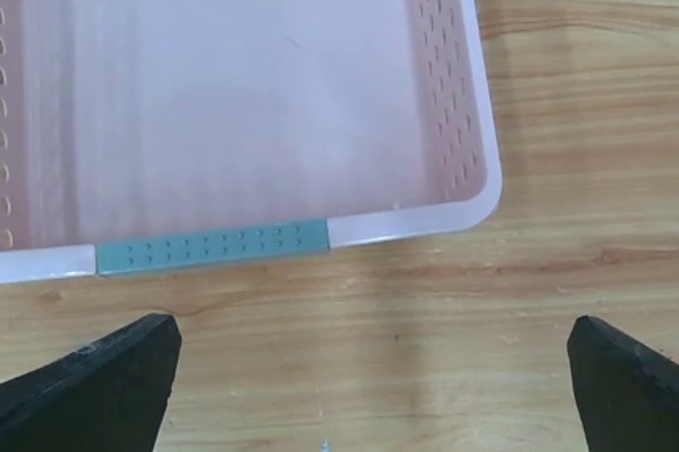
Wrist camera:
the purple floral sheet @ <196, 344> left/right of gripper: Purple floral sheet not visible.
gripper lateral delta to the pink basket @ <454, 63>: 2.8 centimetres to the right.
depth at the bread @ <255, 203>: Not in the image.
